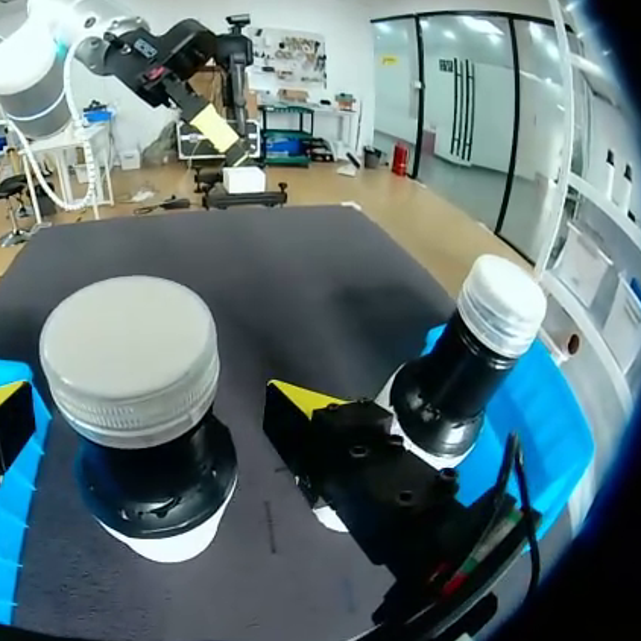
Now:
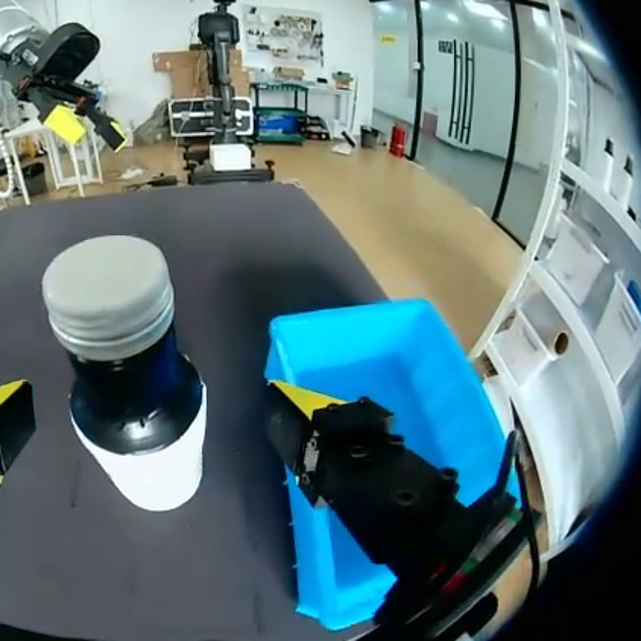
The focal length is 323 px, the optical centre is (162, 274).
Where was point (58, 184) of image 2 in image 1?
[67, 206]
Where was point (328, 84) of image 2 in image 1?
[332, 105]
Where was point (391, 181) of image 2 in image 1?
[395, 200]
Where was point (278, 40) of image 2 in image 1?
[283, 62]
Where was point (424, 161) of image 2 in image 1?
[426, 179]
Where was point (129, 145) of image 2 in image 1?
[137, 167]
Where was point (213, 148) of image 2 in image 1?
[226, 170]
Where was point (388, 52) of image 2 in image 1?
[389, 72]
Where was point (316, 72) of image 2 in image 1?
[320, 94]
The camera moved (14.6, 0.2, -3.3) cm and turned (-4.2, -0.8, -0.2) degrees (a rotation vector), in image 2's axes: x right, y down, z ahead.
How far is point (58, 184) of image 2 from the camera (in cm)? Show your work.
In image 1: (67, 206)
Lens distortion: too large to triangulate
Depth ≈ 279.4 cm
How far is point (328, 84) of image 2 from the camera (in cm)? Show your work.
In image 1: (332, 105)
Lens distortion: too large to triangulate
Depth ≈ 335.6 cm
